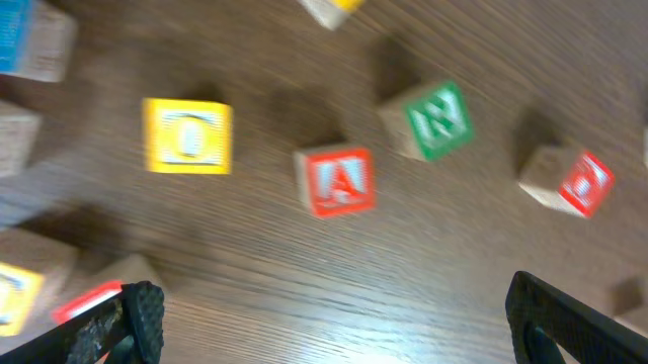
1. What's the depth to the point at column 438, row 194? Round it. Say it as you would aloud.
Twenty centimetres
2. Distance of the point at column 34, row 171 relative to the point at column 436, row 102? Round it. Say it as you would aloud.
Nineteen centimetres
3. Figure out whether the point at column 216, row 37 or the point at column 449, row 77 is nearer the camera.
The point at column 216, row 37
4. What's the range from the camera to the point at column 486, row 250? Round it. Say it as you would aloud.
Twenty-two centimetres
